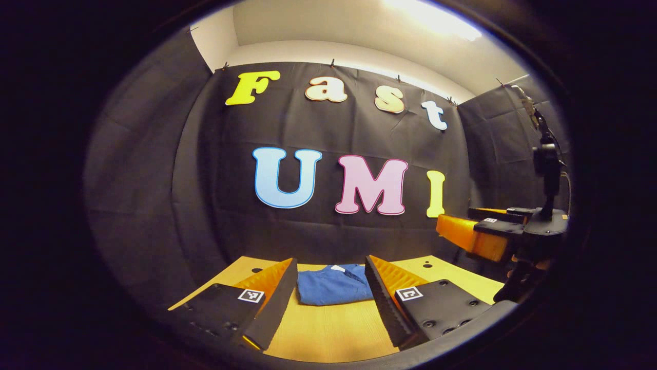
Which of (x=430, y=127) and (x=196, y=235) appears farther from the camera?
(x=430, y=127)

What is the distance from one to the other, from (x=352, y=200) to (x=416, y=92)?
0.952m

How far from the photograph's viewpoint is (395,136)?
79.3 cm

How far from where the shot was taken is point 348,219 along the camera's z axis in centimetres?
77.1

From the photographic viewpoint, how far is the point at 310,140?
29.39 inches

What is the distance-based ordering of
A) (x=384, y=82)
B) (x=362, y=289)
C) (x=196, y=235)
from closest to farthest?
(x=362, y=289) < (x=196, y=235) < (x=384, y=82)

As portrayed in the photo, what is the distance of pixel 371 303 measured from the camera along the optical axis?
1.277 ft

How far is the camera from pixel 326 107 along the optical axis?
0.752m

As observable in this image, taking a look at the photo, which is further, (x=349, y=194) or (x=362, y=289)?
(x=349, y=194)

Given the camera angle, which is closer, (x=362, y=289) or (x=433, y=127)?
(x=362, y=289)

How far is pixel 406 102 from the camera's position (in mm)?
806

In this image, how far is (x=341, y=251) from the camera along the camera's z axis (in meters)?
0.775

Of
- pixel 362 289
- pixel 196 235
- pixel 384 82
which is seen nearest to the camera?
pixel 362 289

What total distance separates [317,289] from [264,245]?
1.314 feet

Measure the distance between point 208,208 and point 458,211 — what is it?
1.496 meters

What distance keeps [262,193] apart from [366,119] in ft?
2.223

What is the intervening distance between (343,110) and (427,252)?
1.061 meters

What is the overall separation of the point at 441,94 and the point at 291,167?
51.10 inches

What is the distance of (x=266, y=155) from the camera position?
2.369ft

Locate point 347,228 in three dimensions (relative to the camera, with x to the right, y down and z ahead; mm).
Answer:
(95, 210, 772)

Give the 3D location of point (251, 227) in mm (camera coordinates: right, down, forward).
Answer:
(-377, 207, 724)

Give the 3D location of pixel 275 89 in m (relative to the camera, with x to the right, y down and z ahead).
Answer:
(-0.295, -0.639, 0.719)

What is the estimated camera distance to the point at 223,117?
69.0cm
